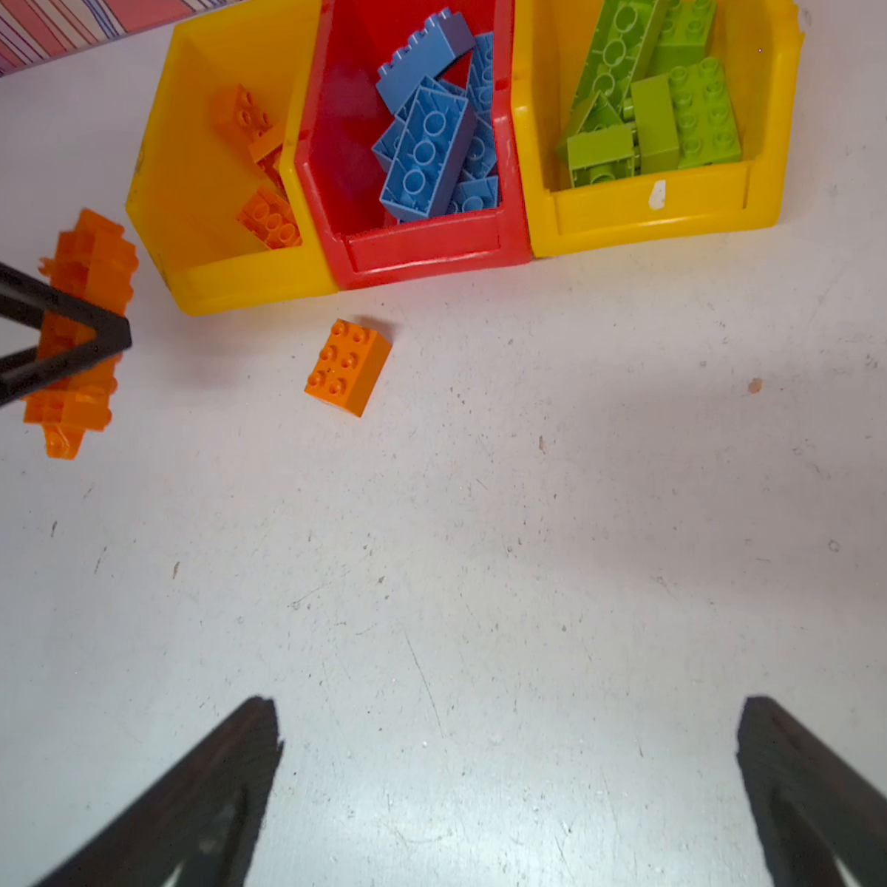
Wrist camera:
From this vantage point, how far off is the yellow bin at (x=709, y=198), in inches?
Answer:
9 inches
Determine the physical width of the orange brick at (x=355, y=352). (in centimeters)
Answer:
4 centimeters
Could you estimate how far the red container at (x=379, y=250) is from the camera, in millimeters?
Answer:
285 millimeters
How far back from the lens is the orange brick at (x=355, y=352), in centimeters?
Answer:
30 centimeters
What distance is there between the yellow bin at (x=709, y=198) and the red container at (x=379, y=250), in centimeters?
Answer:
18 centimeters
